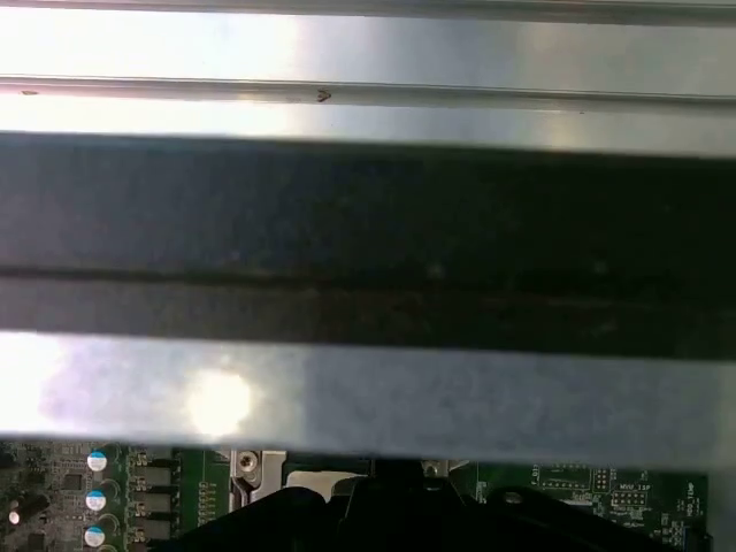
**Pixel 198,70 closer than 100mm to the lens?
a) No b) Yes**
a)

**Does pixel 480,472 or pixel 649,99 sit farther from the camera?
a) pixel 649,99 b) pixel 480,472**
a)

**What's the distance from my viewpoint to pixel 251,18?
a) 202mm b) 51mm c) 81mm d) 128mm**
a)

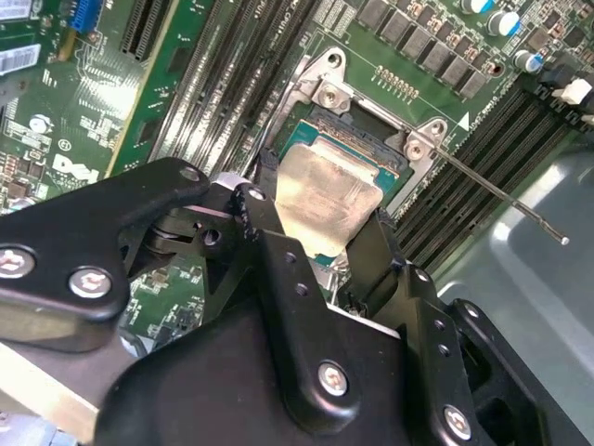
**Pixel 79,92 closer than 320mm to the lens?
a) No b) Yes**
b)

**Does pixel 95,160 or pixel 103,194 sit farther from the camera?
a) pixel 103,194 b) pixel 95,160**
b)

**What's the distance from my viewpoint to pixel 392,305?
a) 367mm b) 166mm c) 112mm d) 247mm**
c)

